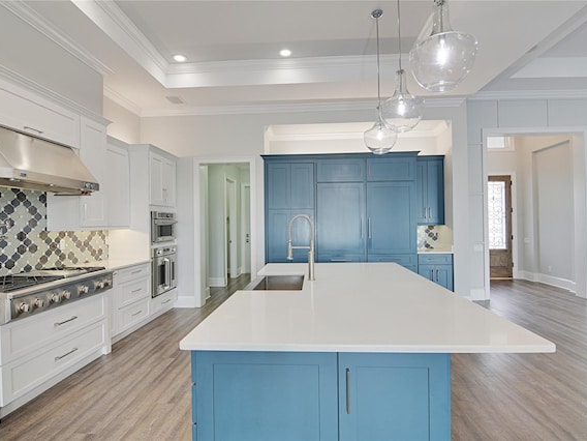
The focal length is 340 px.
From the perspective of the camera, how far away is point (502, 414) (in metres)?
2.30

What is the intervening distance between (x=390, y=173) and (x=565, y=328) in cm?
292

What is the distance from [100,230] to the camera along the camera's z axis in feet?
13.3

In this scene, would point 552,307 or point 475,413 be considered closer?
point 475,413

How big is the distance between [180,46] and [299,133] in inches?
97.7

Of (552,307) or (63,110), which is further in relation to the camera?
(552,307)

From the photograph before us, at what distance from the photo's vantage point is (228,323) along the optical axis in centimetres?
153

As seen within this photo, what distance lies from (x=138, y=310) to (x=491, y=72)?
5.33 meters

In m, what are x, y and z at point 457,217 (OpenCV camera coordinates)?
(2.54, -0.04, 5.24)

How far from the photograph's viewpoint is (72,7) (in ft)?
9.28

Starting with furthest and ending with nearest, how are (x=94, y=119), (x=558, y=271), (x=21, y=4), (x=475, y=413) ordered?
(x=558, y=271) → (x=94, y=119) → (x=21, y=4) → (x=475, y=413)

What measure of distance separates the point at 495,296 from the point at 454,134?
283 centimetres

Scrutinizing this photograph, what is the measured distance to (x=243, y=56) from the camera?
4.34m

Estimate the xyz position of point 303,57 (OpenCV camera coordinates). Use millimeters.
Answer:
(126, -2101, 4363)

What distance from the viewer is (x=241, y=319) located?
62.7 inches

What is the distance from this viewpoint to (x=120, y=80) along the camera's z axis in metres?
4.27

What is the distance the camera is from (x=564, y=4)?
9.57 ft

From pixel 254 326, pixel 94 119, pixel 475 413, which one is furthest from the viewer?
pixel 94 119

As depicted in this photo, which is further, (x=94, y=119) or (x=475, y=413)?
(x=94, y=119)

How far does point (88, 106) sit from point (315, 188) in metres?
3.12

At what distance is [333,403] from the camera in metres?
1.36

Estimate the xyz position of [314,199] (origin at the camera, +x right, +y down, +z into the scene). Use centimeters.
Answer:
(33, -33, 526)

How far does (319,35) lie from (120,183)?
3015mm
